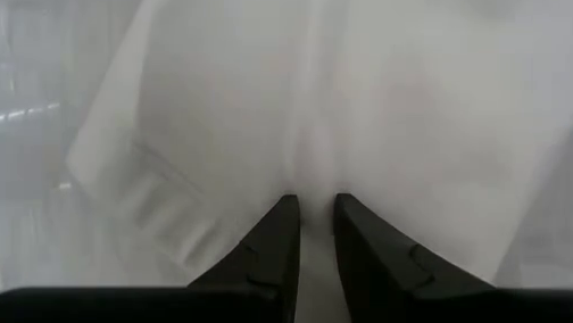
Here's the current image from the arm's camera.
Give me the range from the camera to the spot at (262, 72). About 4.3 in from the camera.
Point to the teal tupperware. I can't see the teal tupperware here.
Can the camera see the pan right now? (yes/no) No
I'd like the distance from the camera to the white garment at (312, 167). The camera is 4.4 in from the white garment at (312, 167).
